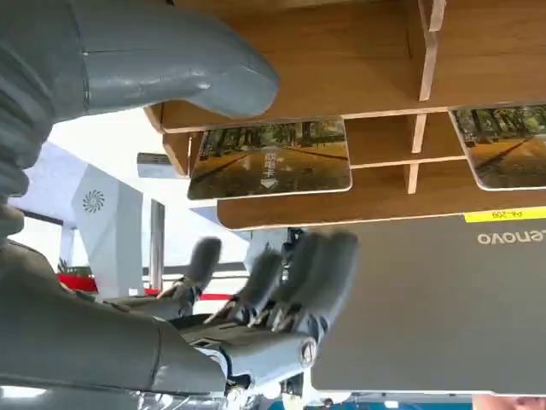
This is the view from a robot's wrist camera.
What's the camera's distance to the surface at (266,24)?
Roughly 0.158 m.
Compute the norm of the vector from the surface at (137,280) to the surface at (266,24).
Roughly 1.529 m.
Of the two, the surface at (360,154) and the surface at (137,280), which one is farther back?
The surface at (137,280).
